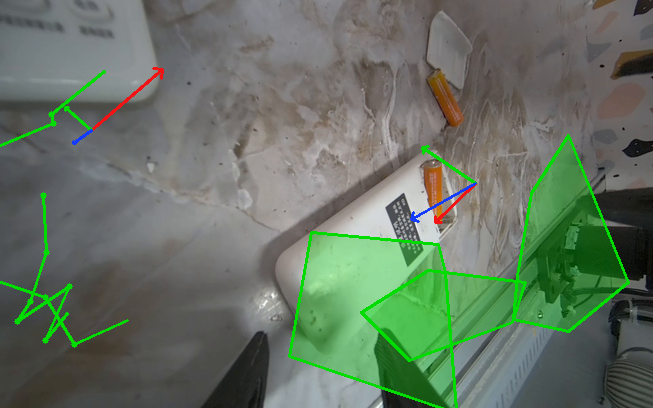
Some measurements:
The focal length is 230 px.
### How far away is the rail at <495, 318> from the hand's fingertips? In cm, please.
The distance from the fingertips to the rail at <495, 318> is 22.5 cm.

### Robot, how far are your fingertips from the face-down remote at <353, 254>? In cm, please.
The distance separating the face-down remote at <353, 254> from the fingertips is 4.1 cm.

